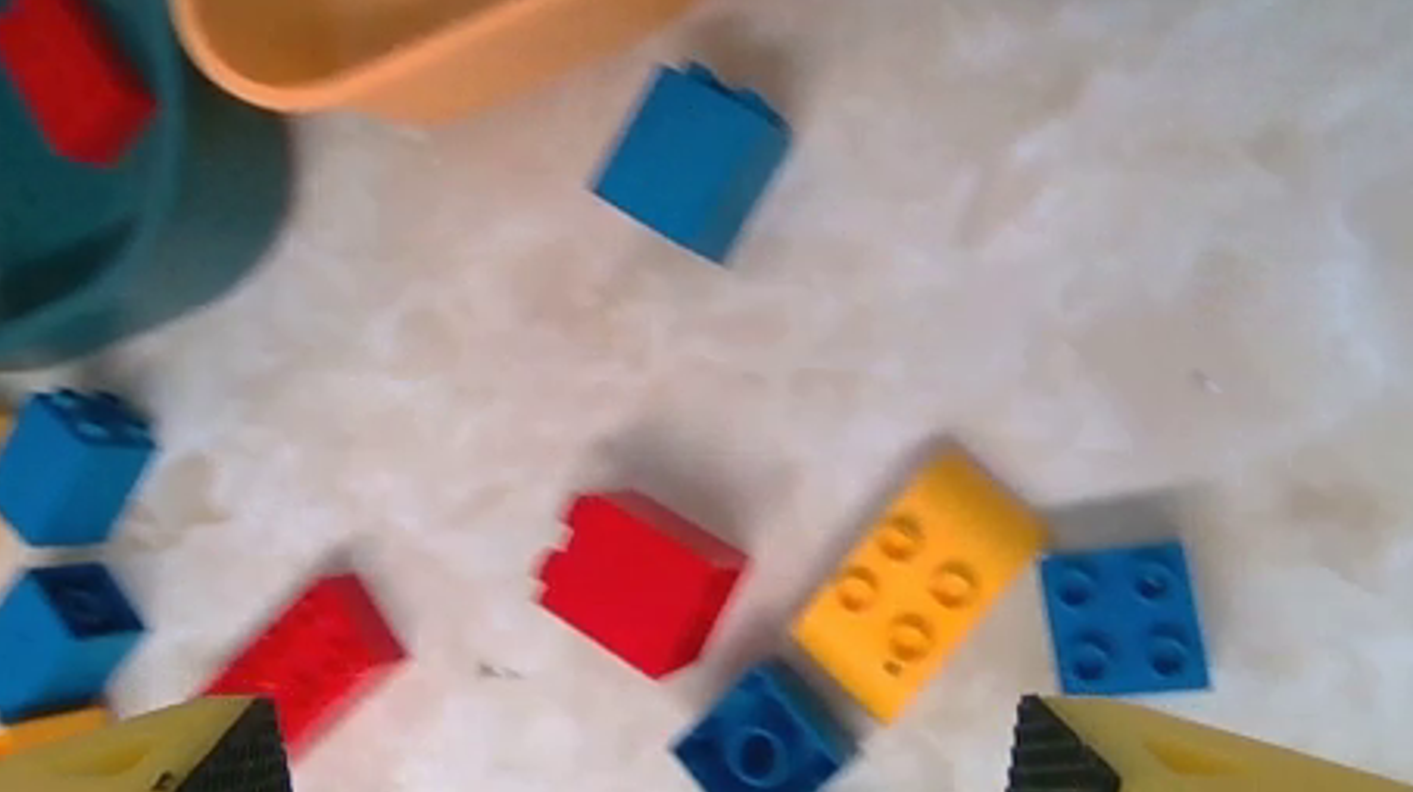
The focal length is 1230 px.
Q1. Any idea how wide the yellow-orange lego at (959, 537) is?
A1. 3 centimeters.

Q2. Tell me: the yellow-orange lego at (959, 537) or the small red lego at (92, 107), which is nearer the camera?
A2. The yellow-orange lego.

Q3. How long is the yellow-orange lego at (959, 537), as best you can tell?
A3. 6 centimeters.

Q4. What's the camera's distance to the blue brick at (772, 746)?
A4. 29 centimeters.

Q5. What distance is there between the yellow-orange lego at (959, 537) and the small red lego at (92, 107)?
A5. 31 centimeters.

